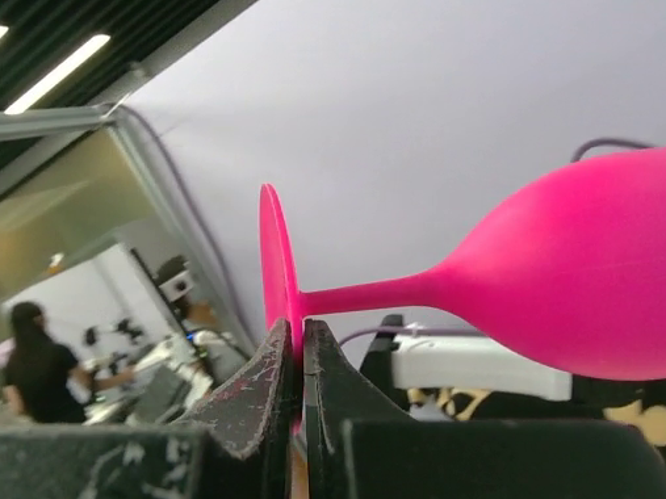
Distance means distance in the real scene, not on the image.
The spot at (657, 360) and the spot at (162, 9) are 3.70 meters apart.
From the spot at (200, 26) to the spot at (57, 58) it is 1.02 meters.
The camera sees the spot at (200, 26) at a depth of 3.68 meters.
